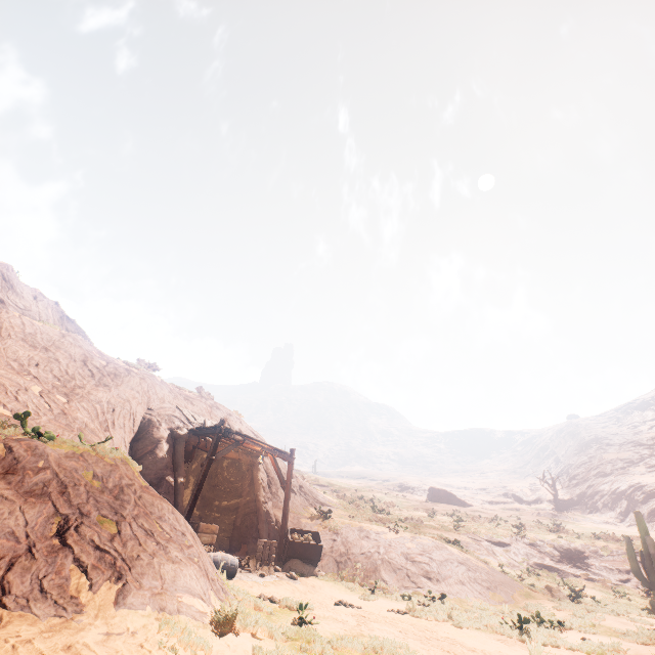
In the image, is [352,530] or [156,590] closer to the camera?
[156,590]

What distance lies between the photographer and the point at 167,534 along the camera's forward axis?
6566mm

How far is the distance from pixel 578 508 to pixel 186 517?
63.0 m

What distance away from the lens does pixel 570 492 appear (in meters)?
55.9

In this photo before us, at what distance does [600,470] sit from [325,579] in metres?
66.3

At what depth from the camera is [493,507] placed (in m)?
58.2

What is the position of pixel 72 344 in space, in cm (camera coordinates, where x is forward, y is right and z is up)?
(1459, -1137, -75)

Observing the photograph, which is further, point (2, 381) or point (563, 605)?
point (563, 605)

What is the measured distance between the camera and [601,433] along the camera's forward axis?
229ft

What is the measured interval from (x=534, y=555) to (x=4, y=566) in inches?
1102

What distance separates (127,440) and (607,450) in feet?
265

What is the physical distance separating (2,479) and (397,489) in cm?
6635

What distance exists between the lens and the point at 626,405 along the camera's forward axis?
78.0 meters

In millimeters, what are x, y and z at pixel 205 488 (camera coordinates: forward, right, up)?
(18047, -6739, -8882)

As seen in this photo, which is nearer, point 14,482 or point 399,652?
point 399,652

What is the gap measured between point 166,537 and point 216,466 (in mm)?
11855

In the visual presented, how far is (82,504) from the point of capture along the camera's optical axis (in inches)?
236

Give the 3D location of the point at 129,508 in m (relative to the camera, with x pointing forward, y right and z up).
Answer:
(6.57, -3.98, -3.63)

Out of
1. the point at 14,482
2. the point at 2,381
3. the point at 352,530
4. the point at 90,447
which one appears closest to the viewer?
the point at 14,482

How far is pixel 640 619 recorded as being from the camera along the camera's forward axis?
11.6 m

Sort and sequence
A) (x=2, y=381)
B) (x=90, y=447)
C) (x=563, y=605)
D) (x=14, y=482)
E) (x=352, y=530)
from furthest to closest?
(x=352, y=530) > (x=563, y=605) > (x=2, y=381) > (x=90, y=447) > (x=14, y=482)

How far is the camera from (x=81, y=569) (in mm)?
4898

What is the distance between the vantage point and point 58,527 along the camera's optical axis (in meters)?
5.32
